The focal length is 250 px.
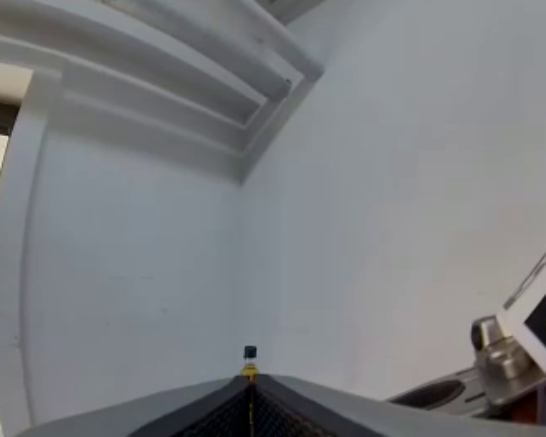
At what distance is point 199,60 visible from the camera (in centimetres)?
105.6

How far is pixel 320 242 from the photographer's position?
96.8 centimetres

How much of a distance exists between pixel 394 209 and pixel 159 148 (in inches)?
38.56

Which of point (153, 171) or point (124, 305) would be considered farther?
point (153, 171)

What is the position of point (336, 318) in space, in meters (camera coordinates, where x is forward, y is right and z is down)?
(0.851, 0.237, 0.361)

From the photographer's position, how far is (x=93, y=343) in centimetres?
70.5

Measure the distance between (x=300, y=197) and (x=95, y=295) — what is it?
0.90 metres

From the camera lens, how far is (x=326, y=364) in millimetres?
828

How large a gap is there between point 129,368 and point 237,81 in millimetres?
1409

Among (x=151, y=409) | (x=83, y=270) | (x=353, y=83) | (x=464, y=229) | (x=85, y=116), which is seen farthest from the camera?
(x=353, y=83)

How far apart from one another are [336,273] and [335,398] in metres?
0.86

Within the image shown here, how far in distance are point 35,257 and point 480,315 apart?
4.552 ft

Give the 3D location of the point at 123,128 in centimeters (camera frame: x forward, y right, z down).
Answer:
(93.1, -61.4, -39.3)

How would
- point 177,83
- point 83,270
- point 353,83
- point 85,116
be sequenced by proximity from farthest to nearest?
point 177,83 → point 353,83 → point 85,116 → point 83,270

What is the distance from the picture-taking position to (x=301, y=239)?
1030 mm

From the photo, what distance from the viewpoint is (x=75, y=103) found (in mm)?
789

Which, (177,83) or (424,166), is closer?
(424,166)

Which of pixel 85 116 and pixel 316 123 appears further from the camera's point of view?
pixel 316 123

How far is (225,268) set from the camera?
120.2cm

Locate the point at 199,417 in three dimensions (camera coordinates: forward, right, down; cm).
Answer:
(5.6, -2.1, 5.7)

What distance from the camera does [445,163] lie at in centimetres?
71.2

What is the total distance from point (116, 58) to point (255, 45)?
630mm

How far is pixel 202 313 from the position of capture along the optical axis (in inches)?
41.85
